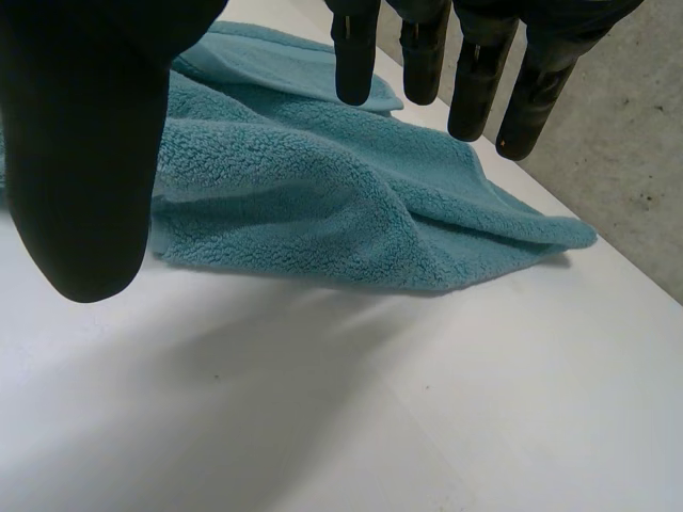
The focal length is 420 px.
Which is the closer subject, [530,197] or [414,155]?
[414,155]

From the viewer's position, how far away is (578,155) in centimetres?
61.5

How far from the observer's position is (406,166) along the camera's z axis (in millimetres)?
377

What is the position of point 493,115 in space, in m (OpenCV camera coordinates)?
(0.253, -0.223, 0.681)

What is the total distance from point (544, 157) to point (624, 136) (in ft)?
0.346

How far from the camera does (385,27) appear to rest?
0.781 metres

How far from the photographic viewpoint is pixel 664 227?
56.5cm

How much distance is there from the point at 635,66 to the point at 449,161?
0.363 meters

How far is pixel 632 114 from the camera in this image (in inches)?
22.19

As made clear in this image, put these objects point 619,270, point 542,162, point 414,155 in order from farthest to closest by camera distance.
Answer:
point 542,162 > point 619,270 > point 414,155

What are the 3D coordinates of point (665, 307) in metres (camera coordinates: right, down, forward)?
(0.403, 0.068, 0.512)

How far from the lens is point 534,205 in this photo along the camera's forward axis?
1.894 ft

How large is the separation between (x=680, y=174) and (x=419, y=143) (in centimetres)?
40.6

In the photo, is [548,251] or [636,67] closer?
[548,251]

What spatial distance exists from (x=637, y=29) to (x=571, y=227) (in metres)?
0.352

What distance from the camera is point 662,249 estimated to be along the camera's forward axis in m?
0.571

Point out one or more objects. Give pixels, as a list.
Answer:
- towel [320,204]

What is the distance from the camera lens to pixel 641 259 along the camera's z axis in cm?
58.9
